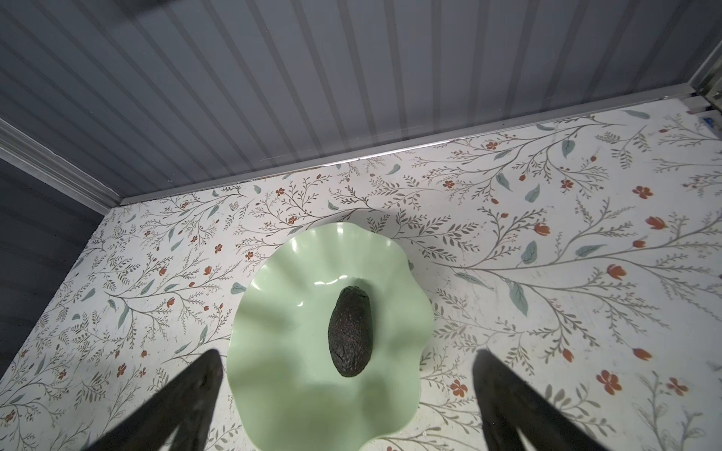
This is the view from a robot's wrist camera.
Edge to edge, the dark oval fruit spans 5 cm.
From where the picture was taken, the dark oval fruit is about 27 cm away.
